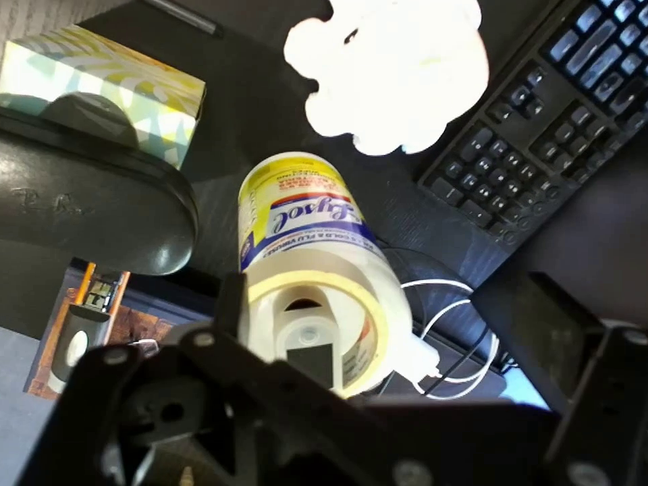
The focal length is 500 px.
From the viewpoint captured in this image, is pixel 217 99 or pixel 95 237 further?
pixel 217 99

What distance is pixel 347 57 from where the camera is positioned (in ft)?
1.150

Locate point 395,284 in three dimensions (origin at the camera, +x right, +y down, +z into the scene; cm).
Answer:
(4.2, 2.5, 29.5)

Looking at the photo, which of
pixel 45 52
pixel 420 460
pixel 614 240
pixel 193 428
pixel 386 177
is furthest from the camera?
pixel 614 240

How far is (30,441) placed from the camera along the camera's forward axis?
0.957 meters

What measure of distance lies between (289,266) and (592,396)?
186 millimetres

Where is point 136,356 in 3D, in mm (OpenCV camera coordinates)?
(-41, 25, 107)

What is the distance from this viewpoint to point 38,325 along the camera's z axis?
1.668 ft

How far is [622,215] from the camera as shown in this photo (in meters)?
0.523

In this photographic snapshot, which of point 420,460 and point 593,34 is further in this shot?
point 593,34

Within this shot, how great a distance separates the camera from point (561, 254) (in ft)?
1.694

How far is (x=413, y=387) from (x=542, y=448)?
0.540m

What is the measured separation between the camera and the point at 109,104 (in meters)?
0.295

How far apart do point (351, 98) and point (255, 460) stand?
0.985 ft

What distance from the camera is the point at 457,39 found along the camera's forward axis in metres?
0.344

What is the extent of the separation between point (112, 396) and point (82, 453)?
14 millimetres

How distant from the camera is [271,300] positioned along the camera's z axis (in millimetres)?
265

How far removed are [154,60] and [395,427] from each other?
390 millimetres

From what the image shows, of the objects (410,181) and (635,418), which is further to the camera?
(410,181)

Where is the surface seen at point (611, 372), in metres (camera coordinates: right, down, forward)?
(0.056, 0.026, 0.101)

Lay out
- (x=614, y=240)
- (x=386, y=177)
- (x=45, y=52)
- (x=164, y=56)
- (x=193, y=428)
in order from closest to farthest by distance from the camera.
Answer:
(x=193, y=428), (x=45, y=52), (x=164, y=56), (x=386, y=177), (x=614, y=240)

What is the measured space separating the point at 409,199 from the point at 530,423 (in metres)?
0.422

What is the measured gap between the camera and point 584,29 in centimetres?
42.8
